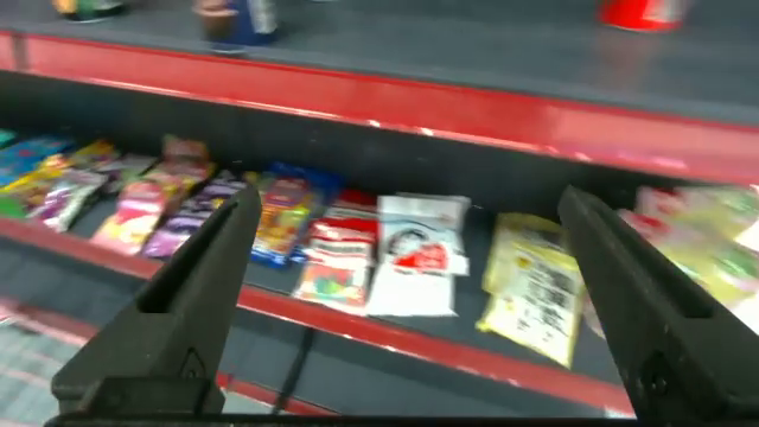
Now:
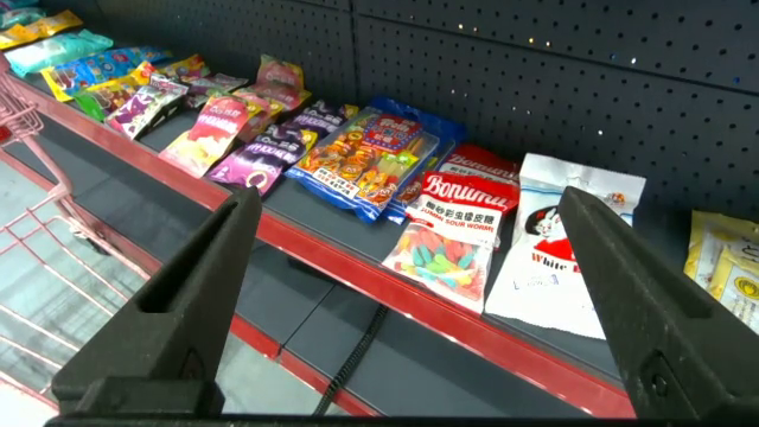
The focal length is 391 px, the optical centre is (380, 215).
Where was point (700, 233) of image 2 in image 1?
[500, 228]
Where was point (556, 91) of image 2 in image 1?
[396, 147]
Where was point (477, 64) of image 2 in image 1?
[339, 133]
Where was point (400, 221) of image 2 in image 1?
[301, 261]
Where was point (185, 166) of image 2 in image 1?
[117, 248]
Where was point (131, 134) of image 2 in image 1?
[58, 227]
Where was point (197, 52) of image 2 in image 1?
[101, 134]
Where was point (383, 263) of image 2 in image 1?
[292, 295]
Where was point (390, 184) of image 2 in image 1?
[291, 235]
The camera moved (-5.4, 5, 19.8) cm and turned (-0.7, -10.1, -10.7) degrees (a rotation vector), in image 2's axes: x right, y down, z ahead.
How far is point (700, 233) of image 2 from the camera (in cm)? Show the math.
Match in image 1: (500, 228)
Lens distortion: small
Without the rotation = (500, 228) rotated by (0.7, 10.1, 10.7) degrees = (576, 254)
Parallax in x = 576 - 700 = -124 px
Pixels from centre = 576 - 380 = 196 px
Depth = (focal length * move right - pixels from centre * move ahead) / parallax = (391 * (-5.4) - 196 * 19.8) / (-124) = (-2111.4 - 3880.8) / (-124) = -5992.2 / (-124) = 48.3 cm
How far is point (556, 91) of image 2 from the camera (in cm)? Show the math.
Match in image 1: (396, 147)
Lens distortion: small
Without the rotation = (396, 147) rotated by (0.7, 10.1, 10.7) degrees = (479, 151)
Parallax in x = 479 - 556 = -77 px
Pixels from centre = 479 - 380 = 99 px
Depth = (focal length * move right - pixels from centre * move ahead) / parallax = (391 * (-5.4) - 99 * 19.8) / (-77) = (-2111.4 - 1960.2) / (-77) = -4071.6 / (-77) = 52.9 cm
